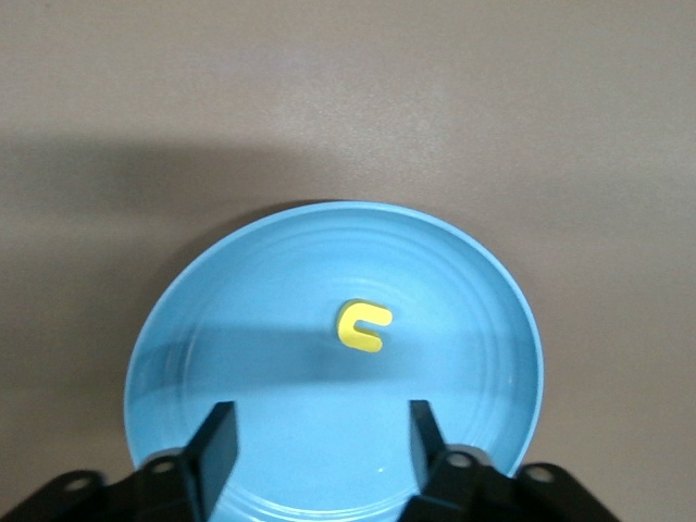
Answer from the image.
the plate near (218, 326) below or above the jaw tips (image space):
above
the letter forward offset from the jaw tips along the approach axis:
0.039 meters
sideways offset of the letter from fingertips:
right 0.010 meters
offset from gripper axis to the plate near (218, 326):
left 0.051 meters, up 0.026 meters
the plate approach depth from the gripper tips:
0.037 meters
